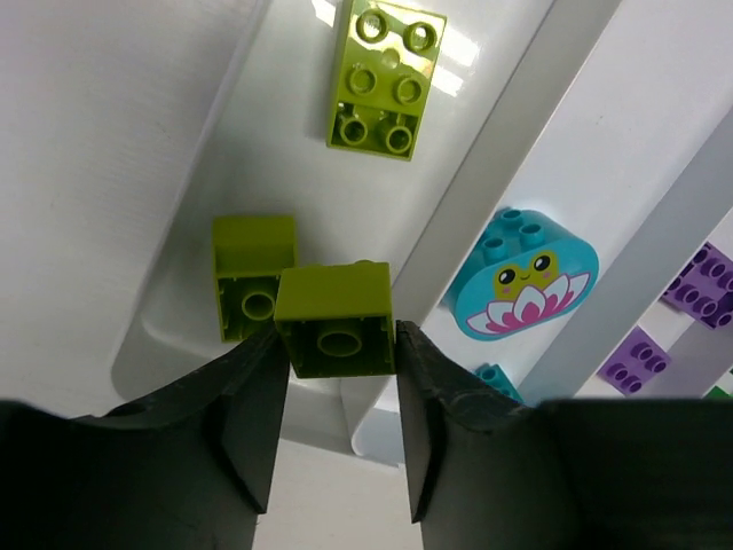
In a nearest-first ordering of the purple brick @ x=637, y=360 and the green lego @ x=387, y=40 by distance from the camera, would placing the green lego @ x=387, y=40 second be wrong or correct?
Wrong.
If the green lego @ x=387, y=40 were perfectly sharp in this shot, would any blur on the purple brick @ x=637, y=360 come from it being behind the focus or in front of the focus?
Behind the focus.
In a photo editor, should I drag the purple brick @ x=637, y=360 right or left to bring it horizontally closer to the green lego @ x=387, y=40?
Left.
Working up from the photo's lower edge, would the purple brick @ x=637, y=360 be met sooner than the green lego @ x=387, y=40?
Yes.
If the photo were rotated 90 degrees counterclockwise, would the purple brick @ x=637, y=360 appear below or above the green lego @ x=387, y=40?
Above.
